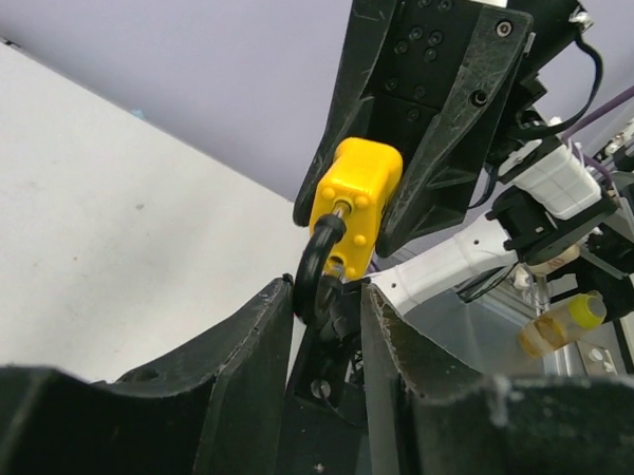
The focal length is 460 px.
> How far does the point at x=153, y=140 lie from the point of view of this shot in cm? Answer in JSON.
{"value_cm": 82.3}
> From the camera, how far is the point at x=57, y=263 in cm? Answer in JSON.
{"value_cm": 61.9}
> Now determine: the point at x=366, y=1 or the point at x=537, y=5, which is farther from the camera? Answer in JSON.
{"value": "point at x=537, y=5"}
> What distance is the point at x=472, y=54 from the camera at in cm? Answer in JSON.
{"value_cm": 19.4}
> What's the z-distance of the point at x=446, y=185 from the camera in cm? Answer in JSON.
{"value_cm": 20.4}
